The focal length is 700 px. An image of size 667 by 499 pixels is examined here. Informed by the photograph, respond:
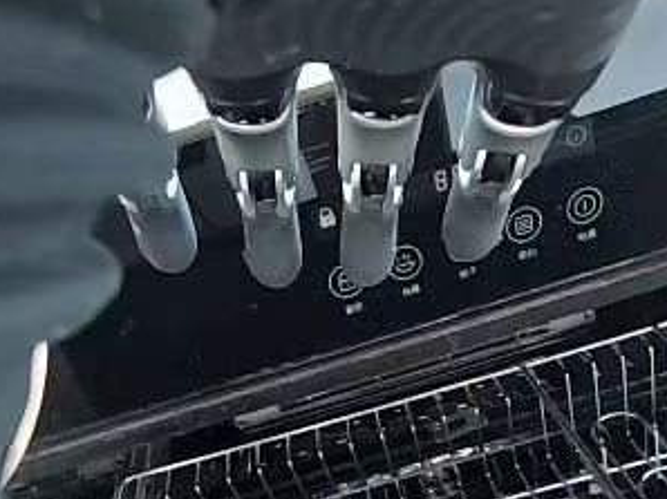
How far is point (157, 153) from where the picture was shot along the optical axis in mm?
74

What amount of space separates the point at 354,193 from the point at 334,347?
178 mm

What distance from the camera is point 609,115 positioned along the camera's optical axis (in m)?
0.30

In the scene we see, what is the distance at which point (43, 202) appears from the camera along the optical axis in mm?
59

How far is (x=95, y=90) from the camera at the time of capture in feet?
0.20

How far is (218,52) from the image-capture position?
0.09 meters

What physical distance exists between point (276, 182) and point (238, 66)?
6.2 centimetres

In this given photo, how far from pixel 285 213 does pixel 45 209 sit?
0.358 ft

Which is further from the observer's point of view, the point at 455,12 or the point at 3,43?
the point at 455,12

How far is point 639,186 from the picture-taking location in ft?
1.03

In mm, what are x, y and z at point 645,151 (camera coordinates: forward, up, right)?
(306, 38, 128)

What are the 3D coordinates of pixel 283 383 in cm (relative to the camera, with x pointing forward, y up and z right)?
(33.1, -6.4, -2.4)

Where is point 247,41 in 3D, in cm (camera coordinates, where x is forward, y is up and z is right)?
(8.7, 2.3, -1.0)

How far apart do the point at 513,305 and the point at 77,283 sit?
0.28m

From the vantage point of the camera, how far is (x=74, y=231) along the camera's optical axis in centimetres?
6.4

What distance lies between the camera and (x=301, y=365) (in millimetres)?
331

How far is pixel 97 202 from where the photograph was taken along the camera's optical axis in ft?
0.22

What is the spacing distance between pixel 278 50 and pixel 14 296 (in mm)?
47

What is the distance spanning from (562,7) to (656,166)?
0.814ft
